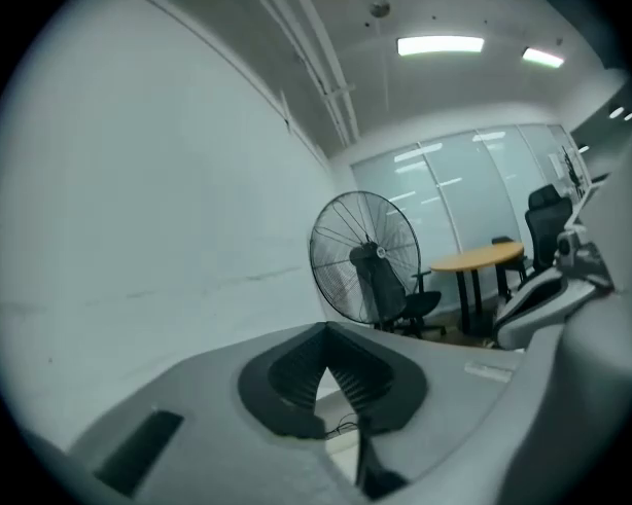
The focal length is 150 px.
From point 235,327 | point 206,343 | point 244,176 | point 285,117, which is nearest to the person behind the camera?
point 206,343

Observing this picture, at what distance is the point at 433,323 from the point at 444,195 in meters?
1.603

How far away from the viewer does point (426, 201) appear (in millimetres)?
1689

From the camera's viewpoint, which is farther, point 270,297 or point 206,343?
point 270,297

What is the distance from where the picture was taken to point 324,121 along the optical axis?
212.1 cm

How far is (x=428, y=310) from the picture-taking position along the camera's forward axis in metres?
1.136

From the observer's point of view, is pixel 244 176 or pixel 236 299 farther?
pixel 244 176

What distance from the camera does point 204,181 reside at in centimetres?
30.7

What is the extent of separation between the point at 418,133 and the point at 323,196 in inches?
73.41

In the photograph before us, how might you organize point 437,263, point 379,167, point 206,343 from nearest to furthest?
1. point 206,343
2. point 437,263
3. point 379,167

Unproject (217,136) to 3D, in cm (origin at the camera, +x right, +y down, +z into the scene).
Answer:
(-29.9, -35.0, 35.7)

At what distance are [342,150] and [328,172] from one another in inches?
22.17

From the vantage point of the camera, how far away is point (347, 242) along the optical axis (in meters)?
0.869

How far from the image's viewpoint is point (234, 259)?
0.349 m

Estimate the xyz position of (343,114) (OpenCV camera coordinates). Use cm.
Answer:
(33.7, -174.5, 155.3)

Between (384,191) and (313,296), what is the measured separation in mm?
1848

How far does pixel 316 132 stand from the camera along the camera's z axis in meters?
2.185

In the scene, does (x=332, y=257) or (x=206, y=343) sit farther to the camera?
(x=332, y=257)

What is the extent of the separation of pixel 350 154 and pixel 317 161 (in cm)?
87.9

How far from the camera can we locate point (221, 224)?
1.106 ft

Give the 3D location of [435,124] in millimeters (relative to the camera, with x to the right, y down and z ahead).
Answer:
(1722, -1841, 1493)

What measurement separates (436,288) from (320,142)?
8.952ft

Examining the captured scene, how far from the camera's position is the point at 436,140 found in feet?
5.038
